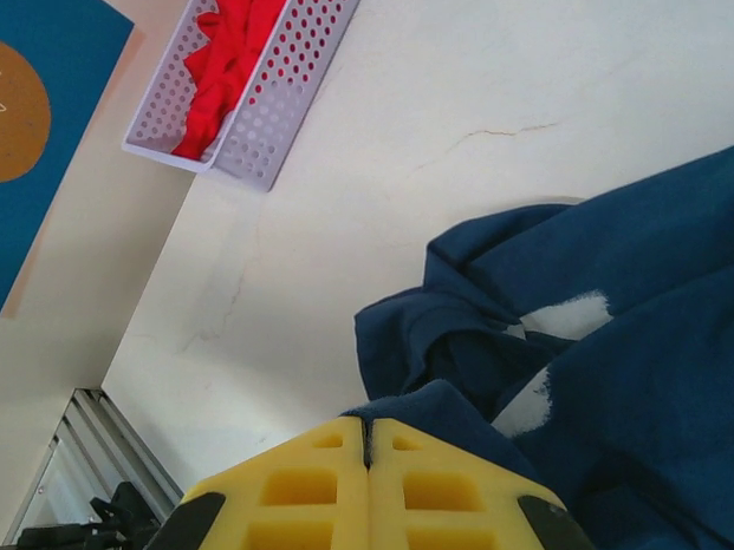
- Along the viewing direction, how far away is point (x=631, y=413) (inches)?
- It's about 9.0 inches away.
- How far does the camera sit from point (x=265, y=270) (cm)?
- That's 48.3 centimeters.
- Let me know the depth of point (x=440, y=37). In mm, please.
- Point (x=440, y=37) sits about 435 millimeters away.
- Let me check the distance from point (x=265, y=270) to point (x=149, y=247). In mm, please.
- My estimate is 294 millimeters.
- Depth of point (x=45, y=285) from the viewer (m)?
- Looks like 0.594 meters.
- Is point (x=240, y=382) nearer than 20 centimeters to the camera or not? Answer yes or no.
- no
